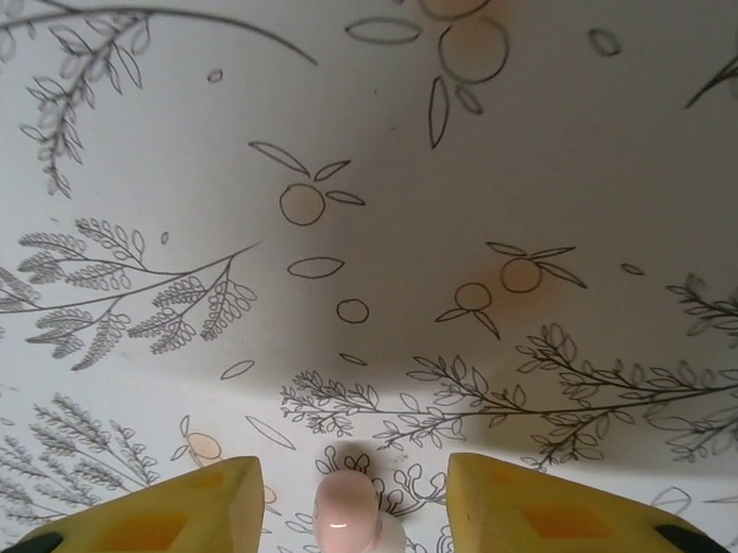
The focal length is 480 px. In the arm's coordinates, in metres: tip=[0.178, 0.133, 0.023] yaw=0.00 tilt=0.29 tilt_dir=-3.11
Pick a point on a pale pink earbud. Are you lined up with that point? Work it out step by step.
Pale pink earbud: pixel (349, 524)
Spot straight below the gripper: (373, 427)
Gap right in the picture: about -0.003 m
Gap up in the picture: about -0.018 m
Picture right, in the arm's axes = (cos(yaw), sin(yaw)) = (cos(0.00), sin(0.00)) = (1.000, 0.000)
Picture up, in the arm's axes = (-sin(yaw), cos(yaw)) = (0.000, 1.000)
Move = gap right * picture right + gap up * picture up = -0.003 * (1.000, 0.000) + (-0.018) * (0.000, 1.000) = (-0.003, -0.018) m
Goal = tip + move = (0.178, 0.133) + (-0.003, -0.018) = (0.175, 0.115) m
Distance to move = sqrt((-0.003)^2 + (-0.018)^2) = 0.018 m
Lined up (within 0.02 m)? 0.018 < 0.02, so yes
